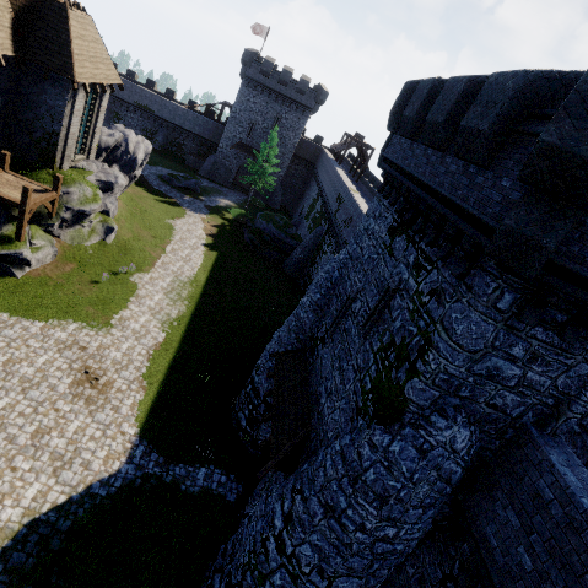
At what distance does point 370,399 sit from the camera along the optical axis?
1019 centimetres

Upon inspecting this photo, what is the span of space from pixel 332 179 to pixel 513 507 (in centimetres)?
3579

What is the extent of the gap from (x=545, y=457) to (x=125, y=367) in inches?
681

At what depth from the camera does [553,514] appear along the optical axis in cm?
780

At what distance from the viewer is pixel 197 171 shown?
55883mm

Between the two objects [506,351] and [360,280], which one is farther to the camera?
[360,280]

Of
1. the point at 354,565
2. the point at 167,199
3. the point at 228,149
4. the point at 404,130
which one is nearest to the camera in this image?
the point at 354,565

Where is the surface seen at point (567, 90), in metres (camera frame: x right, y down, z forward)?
(5.23, -3.91, 7.64)

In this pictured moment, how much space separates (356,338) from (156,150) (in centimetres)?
5304

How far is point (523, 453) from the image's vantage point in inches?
349

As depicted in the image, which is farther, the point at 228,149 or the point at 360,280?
the point at 228,149

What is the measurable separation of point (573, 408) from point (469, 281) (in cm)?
362

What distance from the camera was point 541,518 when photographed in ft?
26.1

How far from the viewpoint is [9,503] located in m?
12.4

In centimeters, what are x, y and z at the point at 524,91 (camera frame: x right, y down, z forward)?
(442, -390, 764)

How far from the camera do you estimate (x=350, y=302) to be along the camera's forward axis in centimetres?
1398

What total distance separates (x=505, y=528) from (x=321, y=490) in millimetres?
4137

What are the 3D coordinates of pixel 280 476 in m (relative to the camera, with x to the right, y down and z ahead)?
(-0.51, 6.42, 13.96)

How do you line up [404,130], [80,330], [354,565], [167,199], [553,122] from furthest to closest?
[167,199] > [80,330] > [404,130] > [354,565] > [553,122]

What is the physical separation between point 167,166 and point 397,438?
49.8m

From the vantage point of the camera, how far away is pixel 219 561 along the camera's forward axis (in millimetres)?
13597

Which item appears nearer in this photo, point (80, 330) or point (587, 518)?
point (587, 518)

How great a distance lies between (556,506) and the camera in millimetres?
7801
